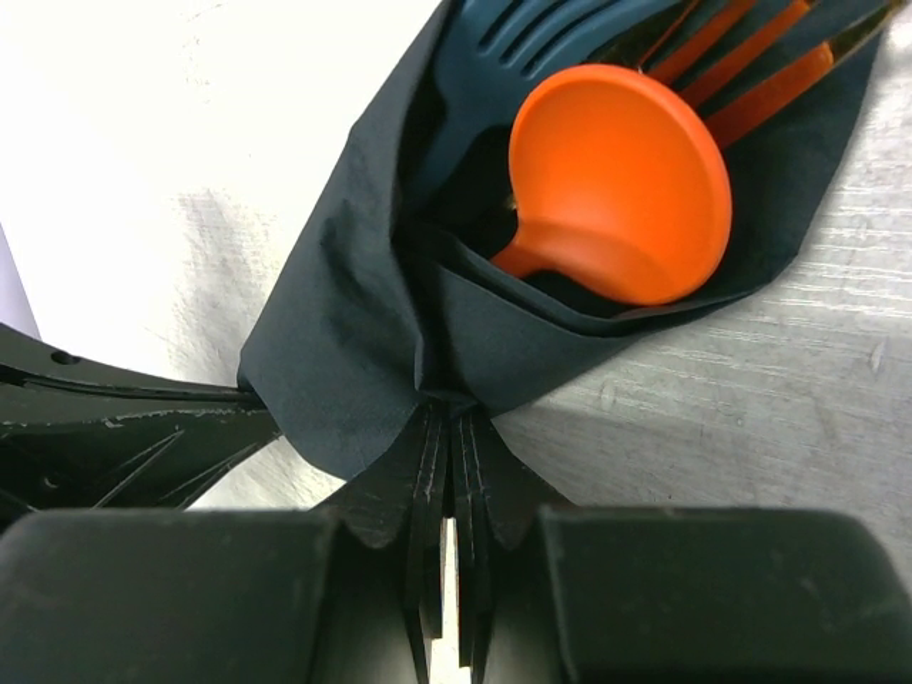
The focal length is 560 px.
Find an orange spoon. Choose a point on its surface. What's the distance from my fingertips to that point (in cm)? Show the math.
Where the fingertips would meet: at (442, 410), depth: about 14.9 cm
Orange spoon: at (619, 174), depth: about 8.5 cm
Ahead = object depth - fingertip depth = 8.5 - 14.9 = -6.4 cm
Right of the fingertips: about 2.8 cm
Down from the fingertips: about -4.4 cm
Straight-line distance = sqrt(ahead^2 + right^2 + down^2) = sqrt((-6.4)^2 + 2.8^2 + (-4.4)^2) = 8.3 cm
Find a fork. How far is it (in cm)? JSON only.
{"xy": [502, 46], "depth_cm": 9.3}
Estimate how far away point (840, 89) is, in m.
0.075
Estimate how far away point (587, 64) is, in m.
0.085
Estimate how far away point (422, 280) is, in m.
0.122
